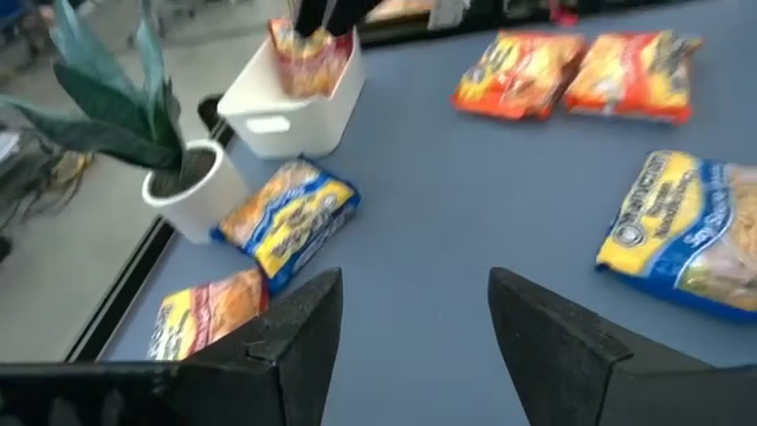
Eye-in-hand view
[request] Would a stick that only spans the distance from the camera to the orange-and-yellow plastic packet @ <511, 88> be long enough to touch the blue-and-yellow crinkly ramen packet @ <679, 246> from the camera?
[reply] yes
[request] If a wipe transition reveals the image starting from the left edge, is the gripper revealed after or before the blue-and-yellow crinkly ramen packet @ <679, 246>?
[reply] before
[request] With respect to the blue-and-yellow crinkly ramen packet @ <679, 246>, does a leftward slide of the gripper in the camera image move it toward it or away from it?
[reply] away from it
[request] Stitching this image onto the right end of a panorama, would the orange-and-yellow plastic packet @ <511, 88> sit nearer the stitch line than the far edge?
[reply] no
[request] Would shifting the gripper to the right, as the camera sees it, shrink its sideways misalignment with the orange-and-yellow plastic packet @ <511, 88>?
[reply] yes
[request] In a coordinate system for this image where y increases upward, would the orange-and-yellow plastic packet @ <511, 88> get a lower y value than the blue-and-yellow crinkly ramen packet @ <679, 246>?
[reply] no
